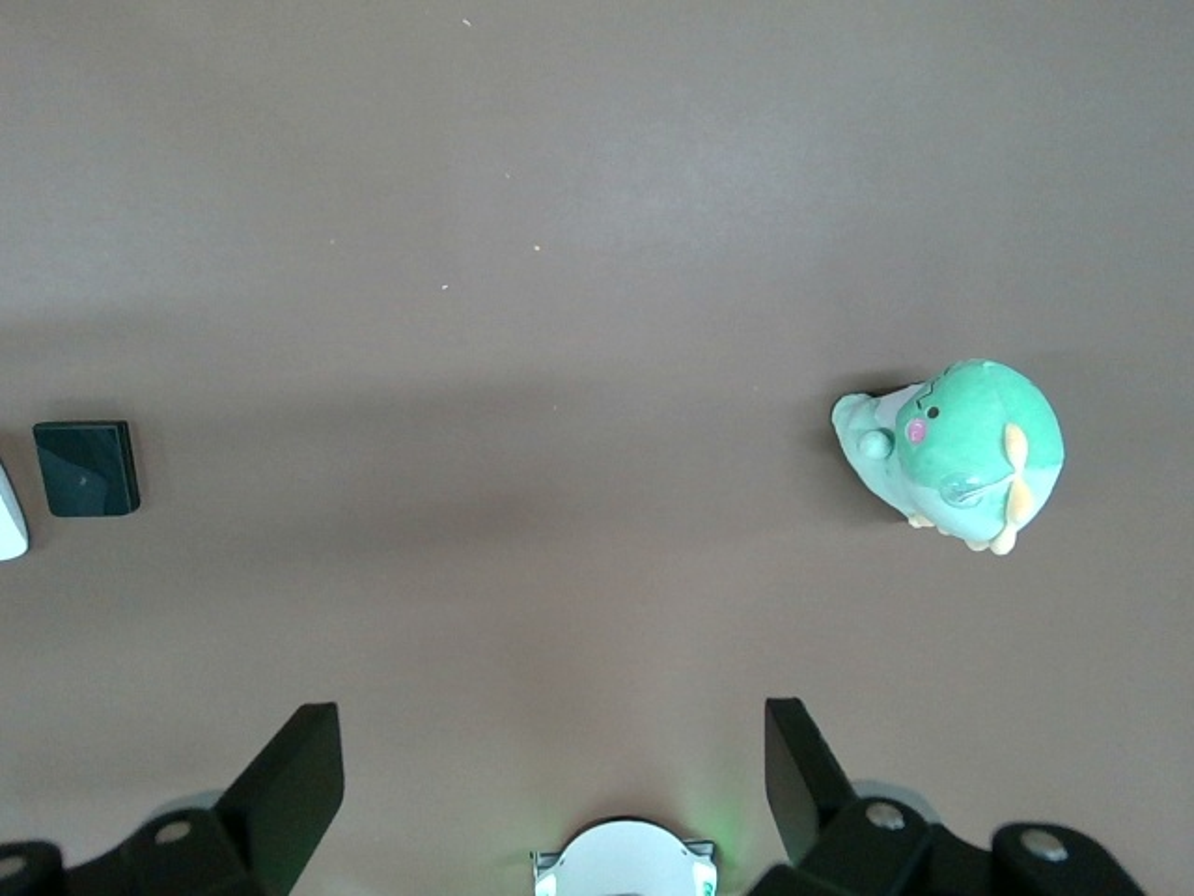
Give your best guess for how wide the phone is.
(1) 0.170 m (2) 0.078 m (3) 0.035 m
2
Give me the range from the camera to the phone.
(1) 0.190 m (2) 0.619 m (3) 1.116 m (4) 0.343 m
2
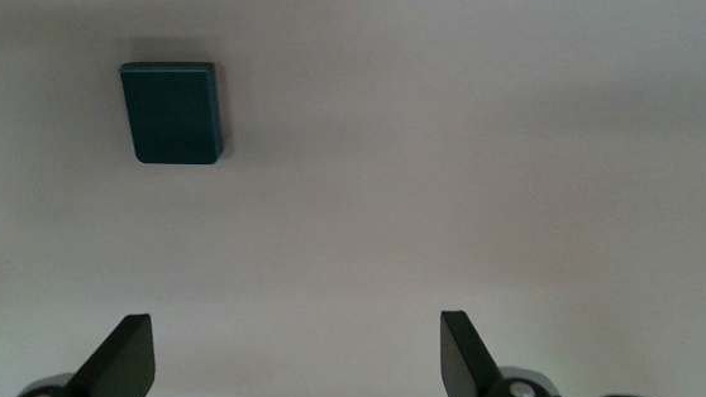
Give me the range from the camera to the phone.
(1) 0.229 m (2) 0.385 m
2
